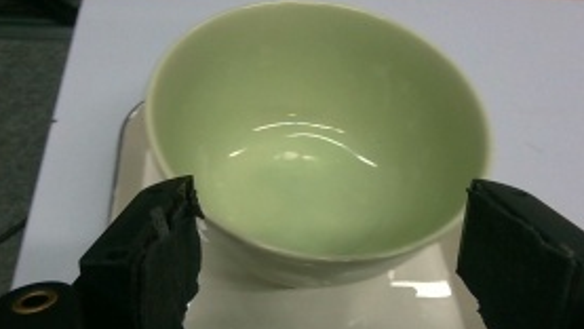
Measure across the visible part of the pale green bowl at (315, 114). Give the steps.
Actual size ≈ 11.4 cm
Opposite edges: (206, 215), (431, 47)
Apparent size = √((431 - 206)² + (215 - 47)²) = 281 px
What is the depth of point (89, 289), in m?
0.071
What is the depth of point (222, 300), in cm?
18.4
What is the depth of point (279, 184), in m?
0.208
